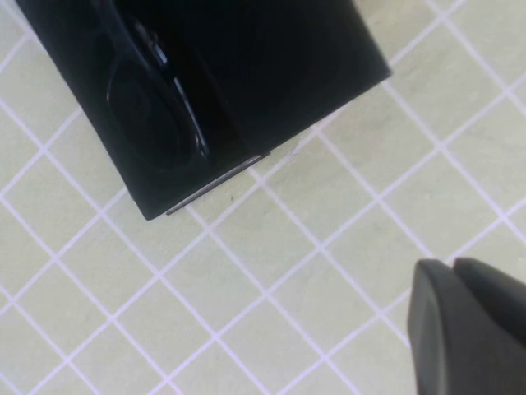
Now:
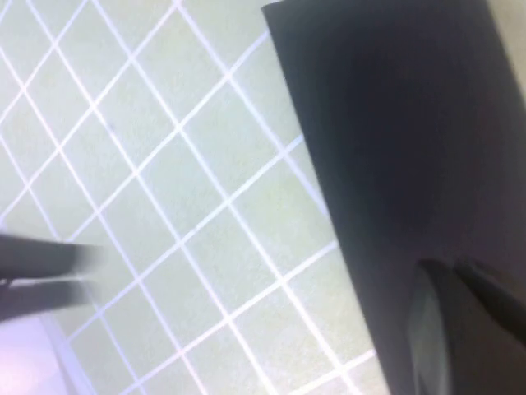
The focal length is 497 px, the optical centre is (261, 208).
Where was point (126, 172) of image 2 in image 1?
out of view
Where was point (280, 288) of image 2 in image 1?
[43, 155]
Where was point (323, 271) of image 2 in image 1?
[78, 132]
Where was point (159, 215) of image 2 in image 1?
out of view
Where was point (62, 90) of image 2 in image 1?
out of view
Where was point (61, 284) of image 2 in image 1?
out of view
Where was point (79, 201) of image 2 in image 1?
out of view
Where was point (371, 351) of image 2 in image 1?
[123, 189]
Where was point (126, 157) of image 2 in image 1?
out of view
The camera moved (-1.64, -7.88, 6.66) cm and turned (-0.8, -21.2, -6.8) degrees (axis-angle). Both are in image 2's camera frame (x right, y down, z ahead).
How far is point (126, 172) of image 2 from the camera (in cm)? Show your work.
Match in image 1: out of view, so can't triangulate
Depth by eye ≈ 27.5 cm
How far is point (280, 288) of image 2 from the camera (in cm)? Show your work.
Match in image 1: (43, 155)
Lens distortion: small
Without the rotation = (43, 155) rotated by (0.8, 21.2, 6.8) degrees = (246, 140)
Shift in y = 140 - 288 = -148 px
Pixels from centre = 140 - 208 = -68 px
Depth = (focal length · move down - pixels from centre · move ahead) / shift = (497 · (-7.88) - (-68) · 6.66) / (-148) = (-3916.36 - (-452.88)) / (-148) = -3463.48 / (-148) = 23.4 cm
